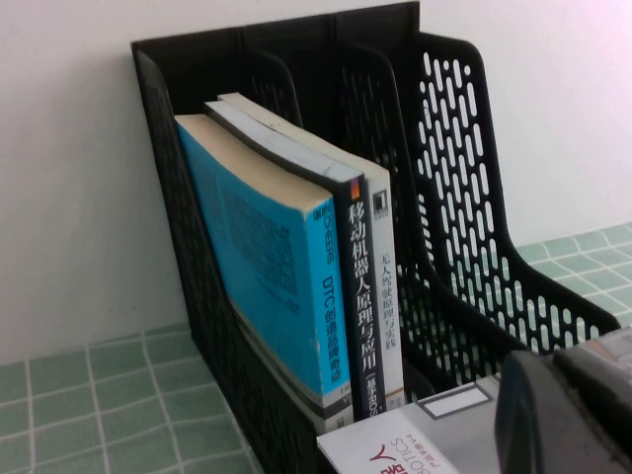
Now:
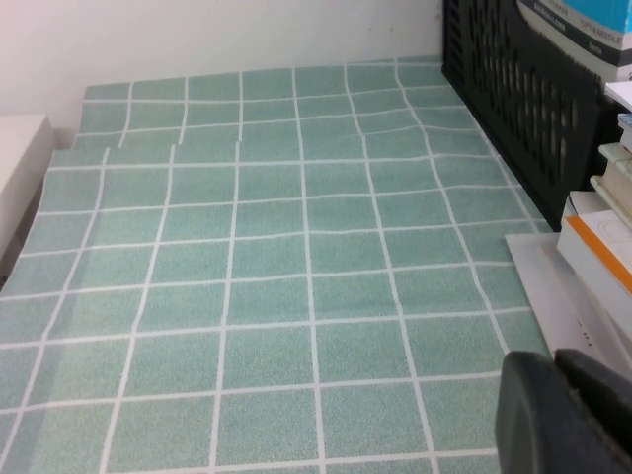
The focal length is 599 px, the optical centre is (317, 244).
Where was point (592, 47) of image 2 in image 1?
[301, 395]
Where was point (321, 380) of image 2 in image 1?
out of view
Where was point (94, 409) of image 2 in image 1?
out of view
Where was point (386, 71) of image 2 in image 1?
[133, 348]
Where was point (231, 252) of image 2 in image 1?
out of view
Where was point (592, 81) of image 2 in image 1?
[307, 427]
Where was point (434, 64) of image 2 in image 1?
[183, 332]
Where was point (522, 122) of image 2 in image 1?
[263, 428]
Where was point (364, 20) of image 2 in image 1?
[103, 302]
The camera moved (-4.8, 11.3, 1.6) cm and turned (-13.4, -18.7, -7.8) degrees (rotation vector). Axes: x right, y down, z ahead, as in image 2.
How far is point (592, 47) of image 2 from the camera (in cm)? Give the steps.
In image 1: (301, 395)
Lens distortion: small
With the camera's turn undone = (301, 395) rotated by (13.4, 18.7, 7.8) degrees = (488, 264)
Disparity in y = 264 - 47 = 217 px
Pixels from centre = 264 - 244 = 20 px
Depth = (focal length * move down - pixels from centre * move ahead) / disparity = (599 * 11.3 - 20 * 1.6) / 217 = (6768.7 - 32) / 217 = 6736.7 / 217 = 31.0 cm
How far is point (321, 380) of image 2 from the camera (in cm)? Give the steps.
In image 1: out of view, so can't triangulate
Depth by eye ≈ 30.6 cm
